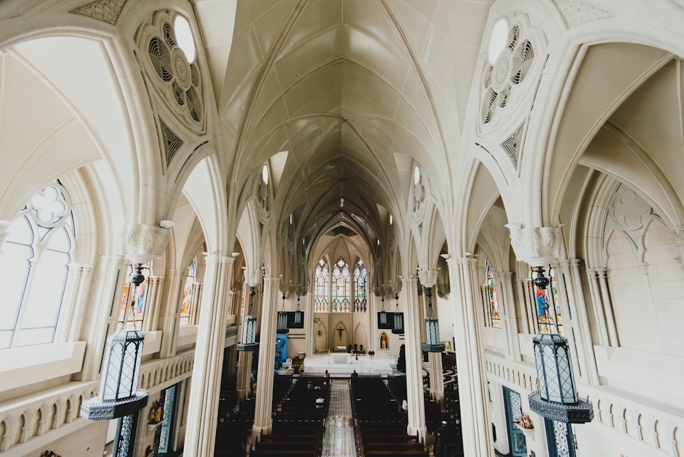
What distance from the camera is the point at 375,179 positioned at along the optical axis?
44.3 ft

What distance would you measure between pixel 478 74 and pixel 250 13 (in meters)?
4.65

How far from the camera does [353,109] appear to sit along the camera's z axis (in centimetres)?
1025

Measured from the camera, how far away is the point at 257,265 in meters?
10.3

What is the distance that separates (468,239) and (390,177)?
5265 millimetres

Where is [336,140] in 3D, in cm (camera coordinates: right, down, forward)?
(-23, -354, 1235)

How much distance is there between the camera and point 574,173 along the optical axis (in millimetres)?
7949

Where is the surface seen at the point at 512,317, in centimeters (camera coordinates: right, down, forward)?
(654, 342, 1177)

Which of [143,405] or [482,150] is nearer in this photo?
[143,405]

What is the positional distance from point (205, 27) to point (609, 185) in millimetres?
9528

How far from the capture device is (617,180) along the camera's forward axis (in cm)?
732

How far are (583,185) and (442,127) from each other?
153 inches

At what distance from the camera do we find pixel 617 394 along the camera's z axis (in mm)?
6711

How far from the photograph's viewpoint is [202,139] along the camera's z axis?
5770 mm

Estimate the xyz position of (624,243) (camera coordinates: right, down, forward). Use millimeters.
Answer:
(6640, 346, 7227)

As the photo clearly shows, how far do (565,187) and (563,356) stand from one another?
2.49m

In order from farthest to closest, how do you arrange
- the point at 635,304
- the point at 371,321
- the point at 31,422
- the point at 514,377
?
the point at 371,321, the point at 514,377, the point at 635,304, the point at 31,422

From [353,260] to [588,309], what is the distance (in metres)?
24.5

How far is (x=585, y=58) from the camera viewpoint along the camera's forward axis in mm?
3793

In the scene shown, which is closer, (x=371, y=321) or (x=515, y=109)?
(x=515, y=109)

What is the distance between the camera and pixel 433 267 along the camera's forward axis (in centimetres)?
1040

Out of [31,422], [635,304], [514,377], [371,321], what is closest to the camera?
[31,422]

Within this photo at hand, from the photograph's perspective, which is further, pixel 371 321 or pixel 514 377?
pixel 371 321
